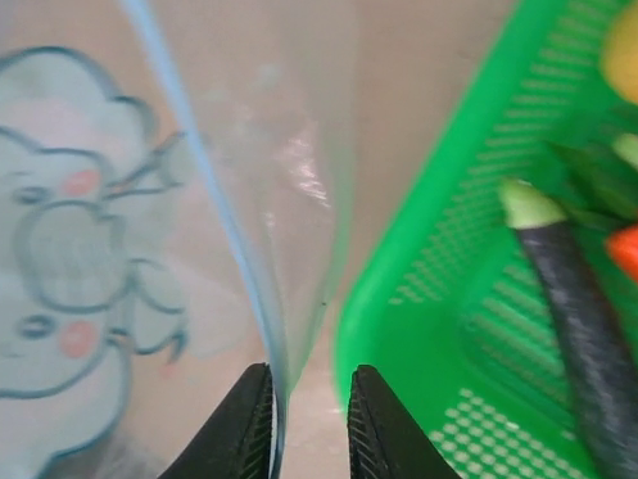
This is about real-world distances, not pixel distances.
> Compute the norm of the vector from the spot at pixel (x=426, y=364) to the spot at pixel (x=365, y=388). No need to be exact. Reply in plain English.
It's about 216 mm.
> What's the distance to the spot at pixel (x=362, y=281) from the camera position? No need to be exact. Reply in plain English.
About 242 mm from the camera.
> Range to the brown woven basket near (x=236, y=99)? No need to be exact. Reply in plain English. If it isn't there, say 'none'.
none
